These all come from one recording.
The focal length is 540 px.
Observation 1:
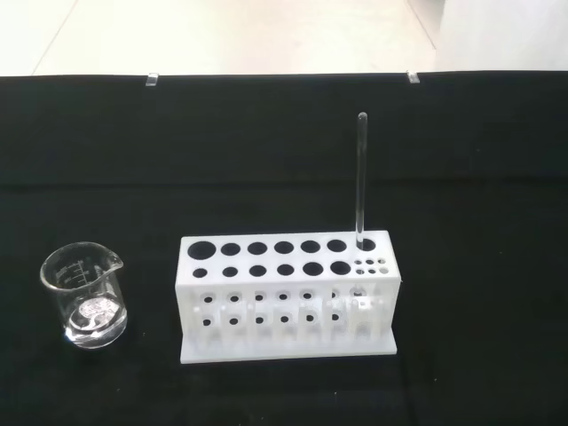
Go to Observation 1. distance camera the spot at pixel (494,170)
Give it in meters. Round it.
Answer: approx. 0.84 meters
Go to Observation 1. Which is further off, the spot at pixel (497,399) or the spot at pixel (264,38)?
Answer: the spot at pixel (264,38)
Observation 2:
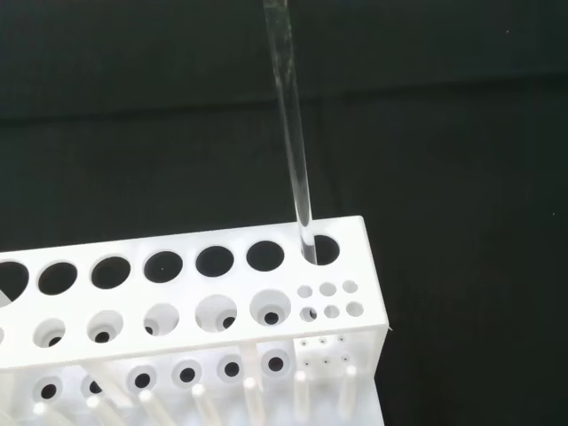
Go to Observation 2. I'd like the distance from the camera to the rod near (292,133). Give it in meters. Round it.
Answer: approx. 0.23 meters
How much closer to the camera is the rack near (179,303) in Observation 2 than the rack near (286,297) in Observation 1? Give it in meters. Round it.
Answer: 0.29 meters
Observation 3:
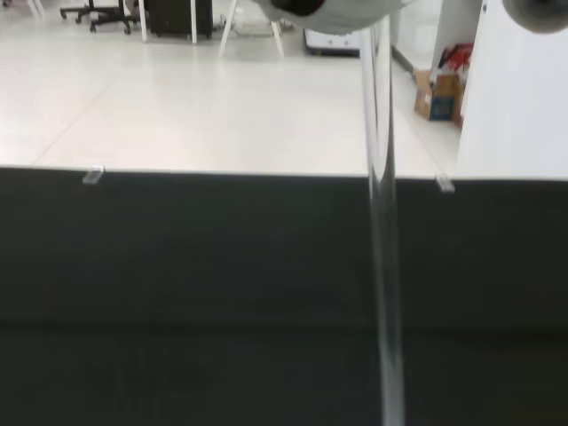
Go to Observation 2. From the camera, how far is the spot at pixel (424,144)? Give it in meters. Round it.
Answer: approx. 0.47 meters
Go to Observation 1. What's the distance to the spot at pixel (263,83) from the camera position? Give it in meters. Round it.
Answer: approx. 1.04 meters
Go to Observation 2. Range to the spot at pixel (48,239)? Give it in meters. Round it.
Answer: approx. 0.42 meters
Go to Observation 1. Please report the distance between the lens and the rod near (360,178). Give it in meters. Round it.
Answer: approx. 0.53 meters
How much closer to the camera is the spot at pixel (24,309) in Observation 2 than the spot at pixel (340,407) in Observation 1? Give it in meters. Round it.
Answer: 0.25 meters
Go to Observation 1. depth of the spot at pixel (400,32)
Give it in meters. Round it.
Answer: approx. 2.73 meters
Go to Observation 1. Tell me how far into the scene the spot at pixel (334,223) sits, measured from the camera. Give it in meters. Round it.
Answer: approx. 0.74 meters
